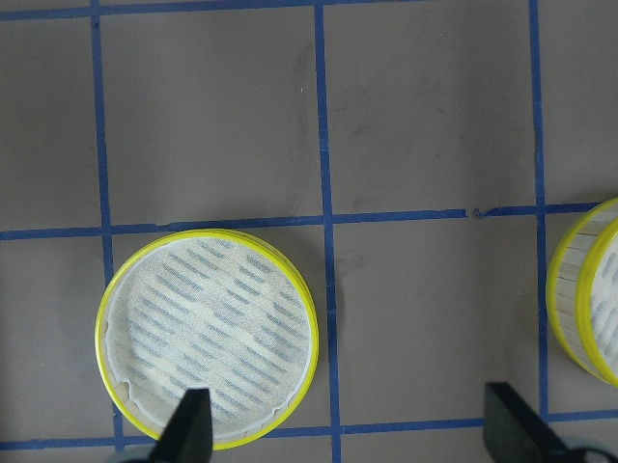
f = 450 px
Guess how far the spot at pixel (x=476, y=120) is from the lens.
about 494 mm
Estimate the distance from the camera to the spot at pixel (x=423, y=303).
about 502 mm
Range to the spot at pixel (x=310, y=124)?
about 491 mm
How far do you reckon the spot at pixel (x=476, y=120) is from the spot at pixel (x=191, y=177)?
about 321 mm
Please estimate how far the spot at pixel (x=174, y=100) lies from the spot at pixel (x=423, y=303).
about 356 mm
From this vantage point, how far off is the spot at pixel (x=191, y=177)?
about 492 mm
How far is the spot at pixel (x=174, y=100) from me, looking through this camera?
about 488 mm
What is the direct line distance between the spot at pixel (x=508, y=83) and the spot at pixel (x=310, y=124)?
about 224 mm
